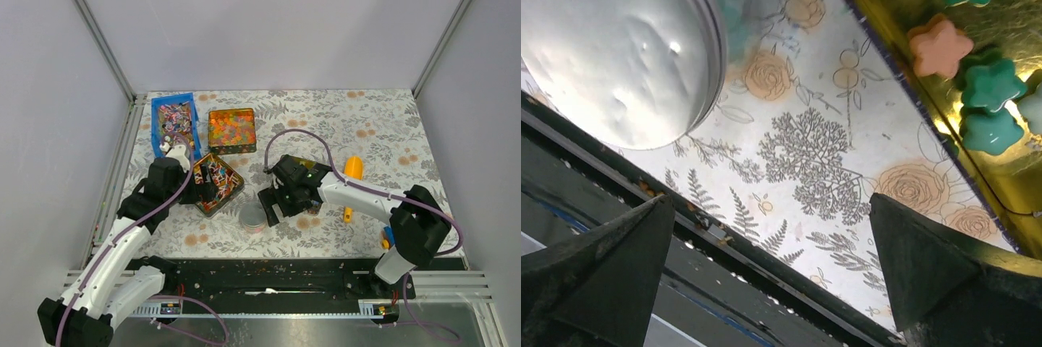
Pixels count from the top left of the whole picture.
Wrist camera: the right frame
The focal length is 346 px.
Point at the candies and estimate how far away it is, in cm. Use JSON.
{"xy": [989, 84], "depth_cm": 14.2}
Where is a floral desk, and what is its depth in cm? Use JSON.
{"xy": [815, 155], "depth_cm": 20.4}
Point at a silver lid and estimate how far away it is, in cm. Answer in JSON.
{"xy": [615, 43], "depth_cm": 12.3}
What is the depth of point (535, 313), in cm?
6.4
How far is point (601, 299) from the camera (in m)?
0.088
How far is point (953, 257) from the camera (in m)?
0.081
